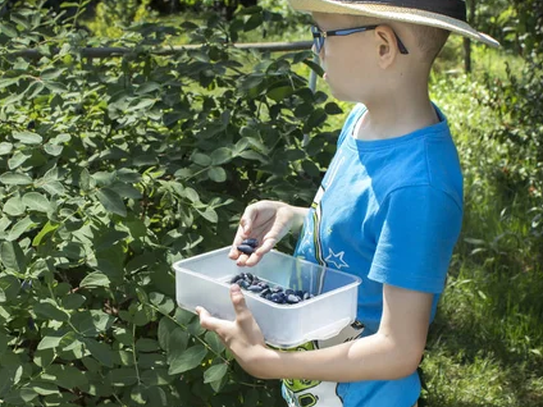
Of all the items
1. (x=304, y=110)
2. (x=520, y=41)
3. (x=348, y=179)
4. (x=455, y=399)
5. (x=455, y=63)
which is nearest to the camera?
(x=348, y=179)

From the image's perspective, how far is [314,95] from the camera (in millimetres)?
2699

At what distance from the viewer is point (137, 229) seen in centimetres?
210

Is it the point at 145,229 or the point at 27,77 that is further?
the point at 27,77

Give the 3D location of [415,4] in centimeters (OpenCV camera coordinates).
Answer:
(23, -32, 148)

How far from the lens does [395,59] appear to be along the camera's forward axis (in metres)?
1.51

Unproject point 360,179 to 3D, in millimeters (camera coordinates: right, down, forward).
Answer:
(149, -40, 1547)

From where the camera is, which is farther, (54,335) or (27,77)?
(27,77)

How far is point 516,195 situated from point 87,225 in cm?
287

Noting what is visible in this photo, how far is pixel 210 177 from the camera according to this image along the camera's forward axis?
7.30 feet

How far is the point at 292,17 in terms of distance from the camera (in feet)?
33.1

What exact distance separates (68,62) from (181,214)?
0.88 m

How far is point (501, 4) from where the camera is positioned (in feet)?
26.8

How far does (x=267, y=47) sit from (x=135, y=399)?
5.79ft

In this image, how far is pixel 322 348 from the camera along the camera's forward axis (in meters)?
1.54

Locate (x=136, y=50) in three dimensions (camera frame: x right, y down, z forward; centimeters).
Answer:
(-42, -47, 281)

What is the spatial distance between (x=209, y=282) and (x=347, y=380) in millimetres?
285

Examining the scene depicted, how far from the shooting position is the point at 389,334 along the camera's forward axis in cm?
141

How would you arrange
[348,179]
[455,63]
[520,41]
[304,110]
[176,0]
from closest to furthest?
[348,179], [304,110], [520,41], [455,63], [176,0]

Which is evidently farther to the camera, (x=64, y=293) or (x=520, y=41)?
(x=520, y=41)

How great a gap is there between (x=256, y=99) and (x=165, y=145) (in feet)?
1.12

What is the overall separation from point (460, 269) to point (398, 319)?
2.67 m

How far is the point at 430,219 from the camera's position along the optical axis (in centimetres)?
141
